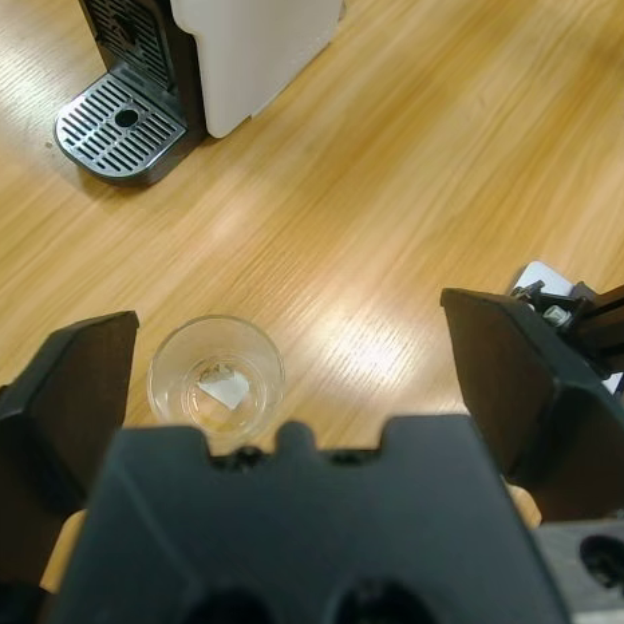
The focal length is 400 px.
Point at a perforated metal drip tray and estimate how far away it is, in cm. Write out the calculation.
Location: (111, 131)
Edges: (71, 102), (157, 164)
Size in the image = sqrt((157 - 71)^2 + (164 - 102)^2) = 106 px
Real size ≈ 8.5 cm
Depth = focal length * real size / size in the image = 400 * 8.5 / 106 = 32.1 cm
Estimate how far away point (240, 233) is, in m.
0.325
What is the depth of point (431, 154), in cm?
36.5
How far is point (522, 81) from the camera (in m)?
0.403
